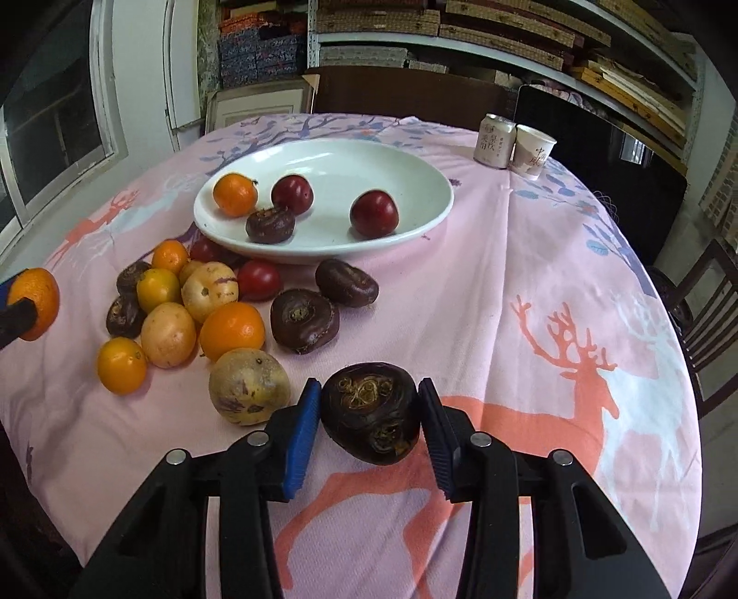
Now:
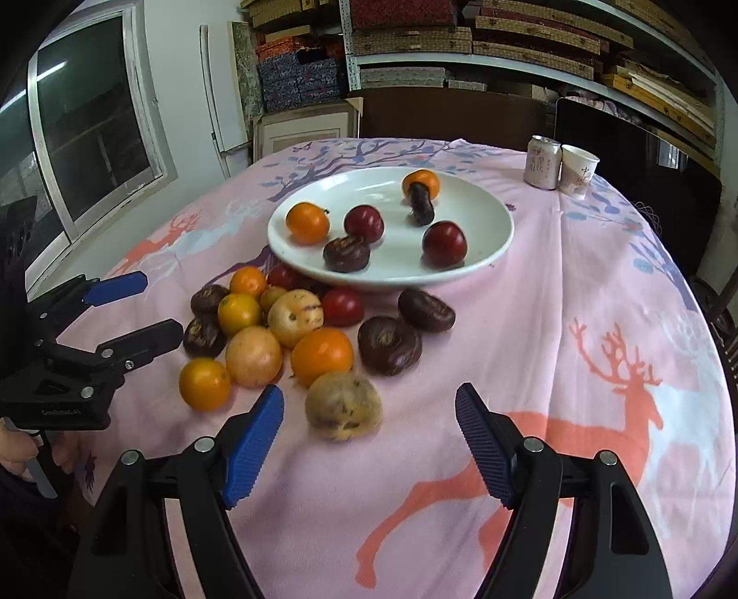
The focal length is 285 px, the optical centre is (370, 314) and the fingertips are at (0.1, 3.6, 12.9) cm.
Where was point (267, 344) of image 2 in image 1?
[179, 320]
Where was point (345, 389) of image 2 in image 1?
[246, 367]
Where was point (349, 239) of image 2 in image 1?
[274, 209]
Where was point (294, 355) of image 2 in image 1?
[202, 332]
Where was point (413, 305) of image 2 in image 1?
[330, 277]
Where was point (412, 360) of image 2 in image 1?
[326, 337]
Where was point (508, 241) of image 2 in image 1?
[445, 212]
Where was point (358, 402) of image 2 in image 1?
[259, 382]
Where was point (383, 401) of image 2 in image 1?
[293, 381]
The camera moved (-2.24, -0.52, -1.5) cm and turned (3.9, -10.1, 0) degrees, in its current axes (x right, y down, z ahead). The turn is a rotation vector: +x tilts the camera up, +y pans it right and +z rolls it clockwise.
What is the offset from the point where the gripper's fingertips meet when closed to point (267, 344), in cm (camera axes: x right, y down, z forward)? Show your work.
Same point in image 1: (179, 320)
Lens distortion: too large to triangulate
Estimated depth ≈ 17.9 cm
Right of the camera ≈ -6.8 cm
Down from the camera ≈ 2.0 cm
Offset = (right, down, depth) - fingertips = (-6.8, 2.0, 17.9) - (0.1, 3.6, 12.9) = (-6.9, -1.6, 5.0) cm
Is that point where the fingertips would close? no
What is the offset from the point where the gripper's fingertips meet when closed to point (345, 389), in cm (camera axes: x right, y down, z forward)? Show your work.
Same point in image 1: (246, 367)
Lens distortion: too large to triangulate
Estimated depth ≈ 14.1 cm
Right of the camera = (x - centre x) × depth / focal length = (345 - 370) × 14.1 / 285 = -1.2 cm
Down from the camera = (y - centre y) × depth / focal length = (389 - 314) × 14.1 / 285 = 3.7 cm
Offset = (right, down, depth) - fingertips = (-1.2, 3.7, 14.1) - (0.1, 3.6, 12.9) = (-1.3, 0.1, 1.2) cm
Is that point where the fingertips would close? maybe
